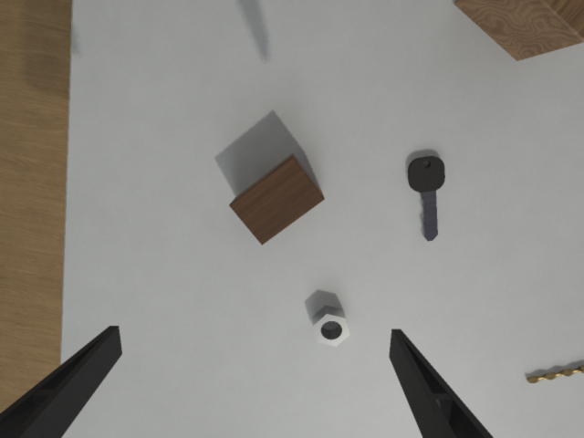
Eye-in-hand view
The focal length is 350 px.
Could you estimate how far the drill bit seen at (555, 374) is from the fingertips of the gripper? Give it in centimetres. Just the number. 21.2
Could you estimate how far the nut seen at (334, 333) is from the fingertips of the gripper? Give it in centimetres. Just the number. 11.0
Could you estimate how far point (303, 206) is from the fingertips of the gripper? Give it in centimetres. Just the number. 7.9
